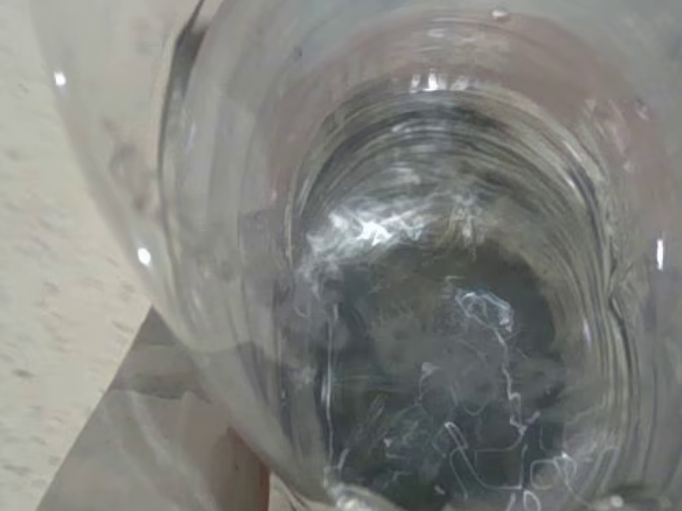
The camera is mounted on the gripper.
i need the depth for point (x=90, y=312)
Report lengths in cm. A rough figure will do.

30

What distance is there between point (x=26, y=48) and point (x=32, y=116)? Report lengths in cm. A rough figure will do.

3

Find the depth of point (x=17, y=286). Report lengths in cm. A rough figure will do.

30

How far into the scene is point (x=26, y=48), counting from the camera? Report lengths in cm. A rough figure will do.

35

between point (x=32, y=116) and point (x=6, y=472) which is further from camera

point (x=32, y=116)

